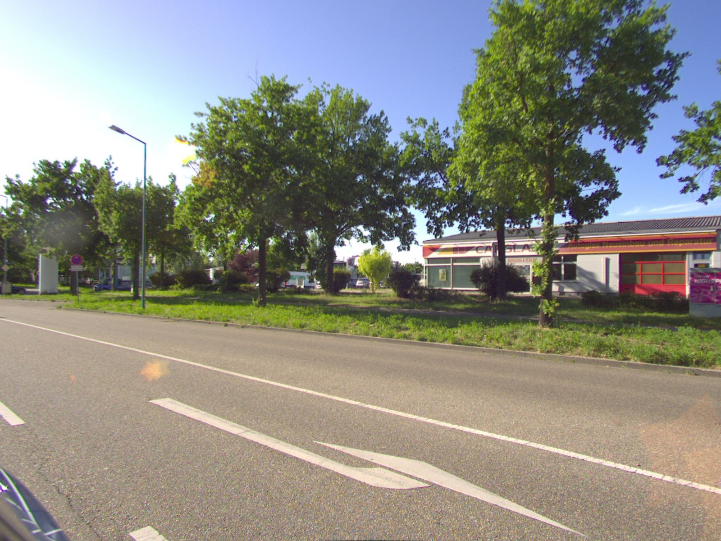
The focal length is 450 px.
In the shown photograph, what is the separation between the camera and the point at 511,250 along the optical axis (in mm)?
32205

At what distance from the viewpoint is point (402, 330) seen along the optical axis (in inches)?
518

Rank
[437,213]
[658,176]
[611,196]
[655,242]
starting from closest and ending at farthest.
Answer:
[658,176], [611,196], [437,213], [655,242]

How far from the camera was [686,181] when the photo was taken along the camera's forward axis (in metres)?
16.2

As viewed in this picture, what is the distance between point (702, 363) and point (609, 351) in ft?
5.09

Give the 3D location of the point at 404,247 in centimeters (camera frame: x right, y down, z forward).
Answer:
(290, -147, 2928)

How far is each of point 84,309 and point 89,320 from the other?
23.1 ft

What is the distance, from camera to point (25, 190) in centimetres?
3139

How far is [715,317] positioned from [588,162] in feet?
27.8

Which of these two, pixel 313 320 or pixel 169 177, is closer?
pixel 313 320

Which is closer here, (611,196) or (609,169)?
(609,169)

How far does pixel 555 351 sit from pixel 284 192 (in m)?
14.3

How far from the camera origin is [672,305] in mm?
17216

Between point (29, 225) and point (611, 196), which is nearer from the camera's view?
point (611, 196)

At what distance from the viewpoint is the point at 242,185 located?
55.5ft

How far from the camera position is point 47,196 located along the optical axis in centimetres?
3294

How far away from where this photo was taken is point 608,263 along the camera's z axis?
92.5 ft

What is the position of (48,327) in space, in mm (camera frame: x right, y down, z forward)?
(-10598, 1903, 15621)

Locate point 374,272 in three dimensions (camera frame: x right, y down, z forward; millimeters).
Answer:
(1303, 165, 40162)

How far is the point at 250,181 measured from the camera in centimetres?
1693

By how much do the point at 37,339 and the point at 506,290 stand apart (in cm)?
1829

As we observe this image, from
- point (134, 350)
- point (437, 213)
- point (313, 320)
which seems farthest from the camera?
point (437, 213)

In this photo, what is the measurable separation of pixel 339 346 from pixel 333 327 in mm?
2505
